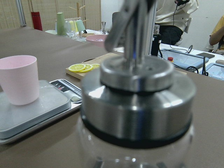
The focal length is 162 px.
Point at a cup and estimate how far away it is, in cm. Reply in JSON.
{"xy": [19, 79], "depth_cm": 28.9}
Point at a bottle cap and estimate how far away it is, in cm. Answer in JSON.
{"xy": [136, 87], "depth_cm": 22.6}
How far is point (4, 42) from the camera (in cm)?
90.2
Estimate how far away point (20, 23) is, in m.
1.38
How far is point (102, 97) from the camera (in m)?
0.22
